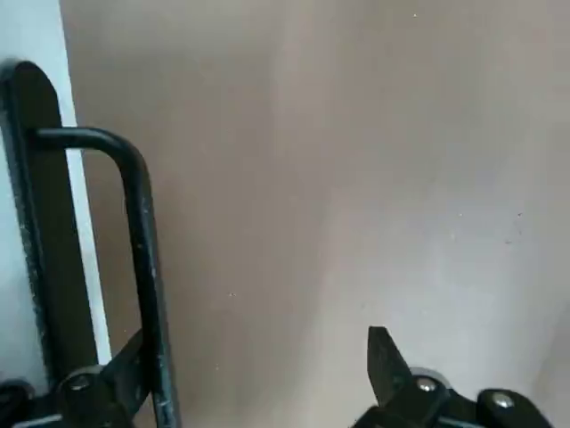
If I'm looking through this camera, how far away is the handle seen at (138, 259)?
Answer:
11.3 cm.
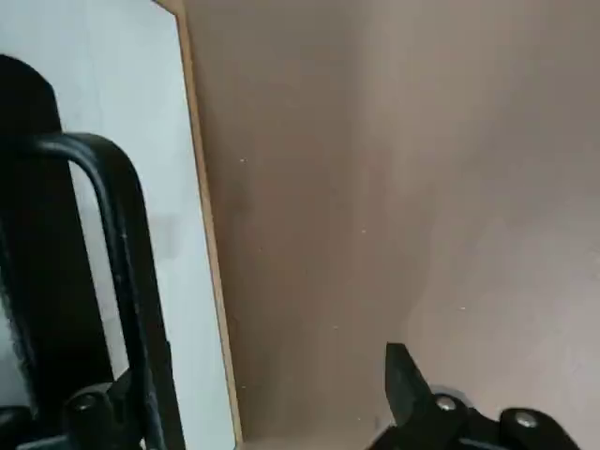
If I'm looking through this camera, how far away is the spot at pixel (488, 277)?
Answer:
24.2 cm.
